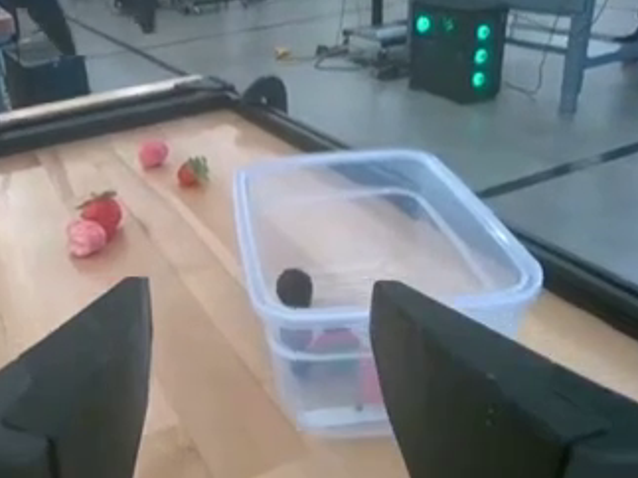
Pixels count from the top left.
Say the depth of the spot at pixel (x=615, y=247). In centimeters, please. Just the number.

225.5

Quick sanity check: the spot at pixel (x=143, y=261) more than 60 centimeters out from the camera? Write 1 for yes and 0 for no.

0

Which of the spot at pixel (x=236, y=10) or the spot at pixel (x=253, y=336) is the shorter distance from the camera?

spot at pixel (x=253, y=336)

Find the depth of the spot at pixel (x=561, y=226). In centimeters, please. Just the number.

239.1

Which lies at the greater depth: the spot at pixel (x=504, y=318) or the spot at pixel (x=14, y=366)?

spot at pixel (x=504, y=318)

